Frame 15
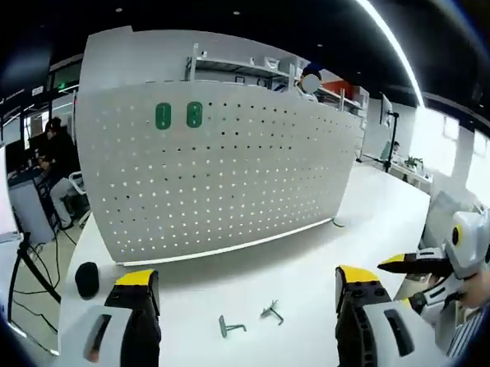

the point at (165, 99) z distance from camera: 0.23 m
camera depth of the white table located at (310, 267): 0.37 m
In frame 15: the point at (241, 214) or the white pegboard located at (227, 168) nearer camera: the white pegboard located at (227, 168)
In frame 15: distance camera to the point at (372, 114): 3.66 m
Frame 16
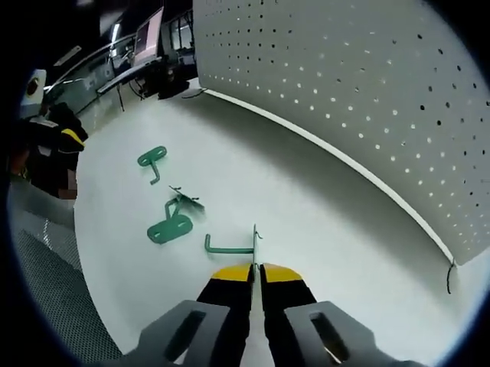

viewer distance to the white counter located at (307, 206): 0.16 m
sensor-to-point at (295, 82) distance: 0.18 m
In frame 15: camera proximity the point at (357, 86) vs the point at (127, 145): the point at (127, 145)
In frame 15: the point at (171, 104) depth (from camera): 0.24 m
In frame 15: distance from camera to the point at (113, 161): 0.23 m
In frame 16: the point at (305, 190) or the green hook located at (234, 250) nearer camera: the green hook located at (234, 250)
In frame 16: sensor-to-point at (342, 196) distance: 0.17 m
